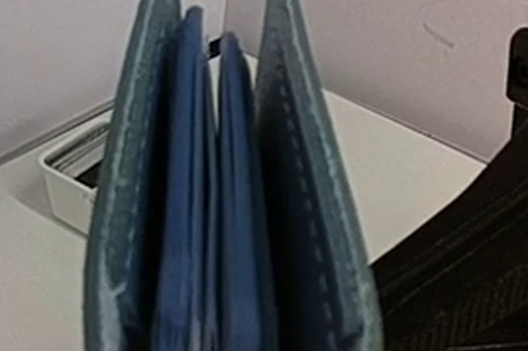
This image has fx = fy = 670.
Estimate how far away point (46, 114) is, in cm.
72.7
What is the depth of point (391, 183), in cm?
69.0
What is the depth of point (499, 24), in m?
0.704
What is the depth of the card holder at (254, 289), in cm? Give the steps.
Actual size ≈ 2.5 cm
Endpoints: (85, 289), (373, 289)
Size in the image = 373 − 85 = 288 px
Distance from the camera = focal length × actual size / size in the image = 670 × 2.5 / 288 = 5.8 cm
